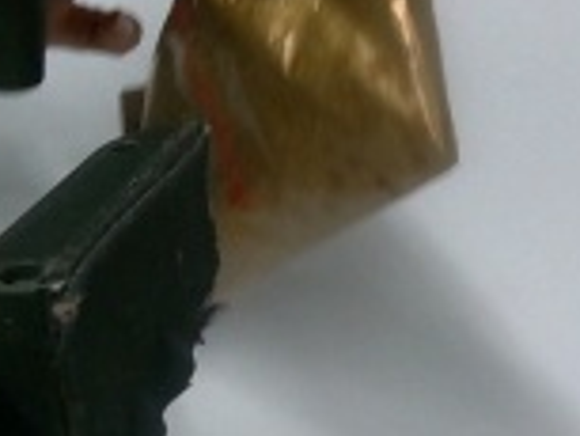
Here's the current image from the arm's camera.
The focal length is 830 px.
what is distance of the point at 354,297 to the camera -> approximately 0.366 m
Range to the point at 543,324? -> approximately 0.353 m
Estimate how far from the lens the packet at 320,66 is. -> approximately 0.195 m
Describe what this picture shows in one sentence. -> A blurry close-up shows a shiny gold packet with a reddish-orange streak beside a worn, dark gripper finger, against a pale background.
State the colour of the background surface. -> The background surface is a pale greyish white.
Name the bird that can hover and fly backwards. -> The hummingbird
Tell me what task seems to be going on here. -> Gripping or handling a packet
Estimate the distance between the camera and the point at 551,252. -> approximately 0.382 m
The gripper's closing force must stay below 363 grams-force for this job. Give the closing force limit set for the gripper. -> 363 grams-force
